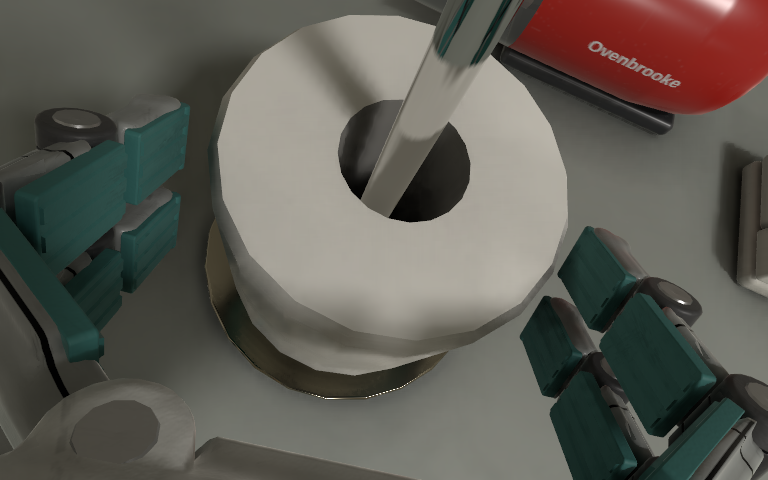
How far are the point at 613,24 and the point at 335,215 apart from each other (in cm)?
19.6

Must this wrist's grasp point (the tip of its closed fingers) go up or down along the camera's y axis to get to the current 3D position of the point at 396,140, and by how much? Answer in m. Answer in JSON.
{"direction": "up", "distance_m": 0.024}

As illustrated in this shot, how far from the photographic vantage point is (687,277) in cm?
27.9

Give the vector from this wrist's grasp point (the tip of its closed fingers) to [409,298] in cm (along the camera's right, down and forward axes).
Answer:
(0.9, 1.7, -2.6)

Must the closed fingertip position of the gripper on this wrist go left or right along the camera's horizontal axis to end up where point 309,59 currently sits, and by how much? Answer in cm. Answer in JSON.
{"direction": "left", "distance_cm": 2.0}

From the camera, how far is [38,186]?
7.8 cm

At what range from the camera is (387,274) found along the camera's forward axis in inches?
4.86

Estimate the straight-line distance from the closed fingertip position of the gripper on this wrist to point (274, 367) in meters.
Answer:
0.091

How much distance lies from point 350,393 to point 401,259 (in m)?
0.105

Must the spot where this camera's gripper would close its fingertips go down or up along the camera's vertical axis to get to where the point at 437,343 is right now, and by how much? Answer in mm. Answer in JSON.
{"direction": "down", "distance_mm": 29}

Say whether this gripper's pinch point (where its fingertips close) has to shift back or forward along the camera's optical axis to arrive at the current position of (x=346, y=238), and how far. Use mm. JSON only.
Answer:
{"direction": "back", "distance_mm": 25}

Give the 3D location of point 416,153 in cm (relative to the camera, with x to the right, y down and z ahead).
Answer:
(0.8, -2.3, 12.3)

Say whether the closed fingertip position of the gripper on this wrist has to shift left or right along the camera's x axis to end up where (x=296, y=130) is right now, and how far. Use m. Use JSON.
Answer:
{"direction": "left", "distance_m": 0.022}

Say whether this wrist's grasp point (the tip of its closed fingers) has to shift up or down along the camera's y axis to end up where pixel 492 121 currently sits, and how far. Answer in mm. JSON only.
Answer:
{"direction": "up", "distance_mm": 35}

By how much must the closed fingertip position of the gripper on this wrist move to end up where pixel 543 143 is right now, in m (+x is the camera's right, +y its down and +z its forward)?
(0.053, -0.029, 0.000)

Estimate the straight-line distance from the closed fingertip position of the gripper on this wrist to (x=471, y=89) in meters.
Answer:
0.055

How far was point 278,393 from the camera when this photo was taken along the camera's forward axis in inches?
8.21

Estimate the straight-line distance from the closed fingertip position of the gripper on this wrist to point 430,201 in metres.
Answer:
0.035

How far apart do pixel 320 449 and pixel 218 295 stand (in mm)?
81

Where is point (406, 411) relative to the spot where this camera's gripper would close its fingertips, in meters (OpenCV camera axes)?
(0.013, 0.081, 0.069)
